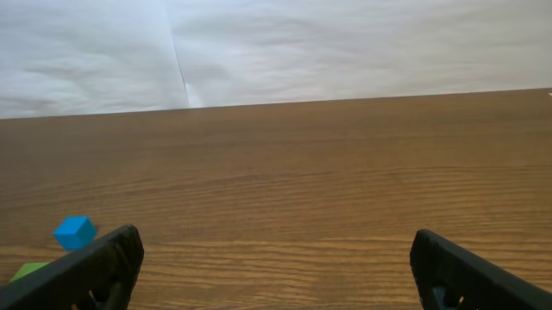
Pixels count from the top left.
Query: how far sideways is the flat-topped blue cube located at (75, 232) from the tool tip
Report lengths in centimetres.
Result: 23.1 cm left
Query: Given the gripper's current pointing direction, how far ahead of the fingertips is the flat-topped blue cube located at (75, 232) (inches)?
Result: 5.1 in
